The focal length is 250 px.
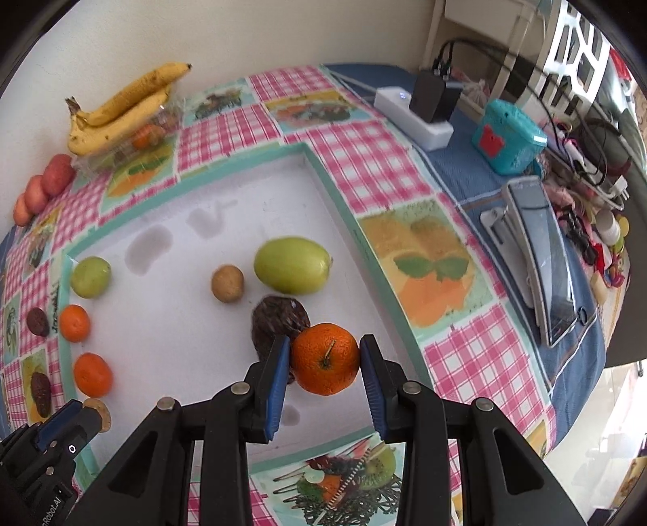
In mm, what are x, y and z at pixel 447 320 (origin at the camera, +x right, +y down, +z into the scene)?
(97, 33, 174)

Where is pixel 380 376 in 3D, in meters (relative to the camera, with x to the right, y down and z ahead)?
(0.019, 0.033, 0.077)

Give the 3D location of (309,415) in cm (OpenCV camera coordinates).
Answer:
(-0.9, 9.1, 14.6)

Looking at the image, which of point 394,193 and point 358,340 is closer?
point 358,340

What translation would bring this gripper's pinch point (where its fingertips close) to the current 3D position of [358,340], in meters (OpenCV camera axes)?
(0.024, 0.006, 0.036)

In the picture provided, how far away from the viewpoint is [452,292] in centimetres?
18.3

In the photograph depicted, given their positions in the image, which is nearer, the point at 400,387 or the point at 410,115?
the point at 400,387

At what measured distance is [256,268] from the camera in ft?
0.53

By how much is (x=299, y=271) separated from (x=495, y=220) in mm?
206

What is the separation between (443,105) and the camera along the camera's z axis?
20.3 centimetres

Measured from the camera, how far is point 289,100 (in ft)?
0.94

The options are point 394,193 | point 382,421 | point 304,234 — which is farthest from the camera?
point 394,193

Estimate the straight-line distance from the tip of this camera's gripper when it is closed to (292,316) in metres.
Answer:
0.03

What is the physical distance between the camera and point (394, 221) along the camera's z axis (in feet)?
0.68

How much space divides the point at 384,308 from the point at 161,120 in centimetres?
33.3

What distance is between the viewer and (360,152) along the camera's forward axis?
23.2 centimetres

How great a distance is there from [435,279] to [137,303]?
0.25 metres

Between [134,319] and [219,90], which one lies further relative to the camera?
[219,90]

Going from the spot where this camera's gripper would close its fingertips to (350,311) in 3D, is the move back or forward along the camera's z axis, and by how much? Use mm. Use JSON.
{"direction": "forward", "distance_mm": 44}

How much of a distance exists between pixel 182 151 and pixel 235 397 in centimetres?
29.0

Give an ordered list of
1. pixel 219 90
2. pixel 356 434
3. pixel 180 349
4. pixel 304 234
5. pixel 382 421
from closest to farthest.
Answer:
1. pixel 382 421
2. pixel 356 434
3. pixel 180 349
4. pixel 304 234
5. pixel 219 90

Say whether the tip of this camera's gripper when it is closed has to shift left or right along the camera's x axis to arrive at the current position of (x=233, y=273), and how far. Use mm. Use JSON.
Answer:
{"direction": "left", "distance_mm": 61}

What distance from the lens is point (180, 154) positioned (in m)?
0.23

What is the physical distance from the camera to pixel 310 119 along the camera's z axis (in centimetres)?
24.9

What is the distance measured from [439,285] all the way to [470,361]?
0.219 ft

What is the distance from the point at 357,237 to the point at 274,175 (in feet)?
0.35

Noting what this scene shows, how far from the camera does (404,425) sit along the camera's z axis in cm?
6.0
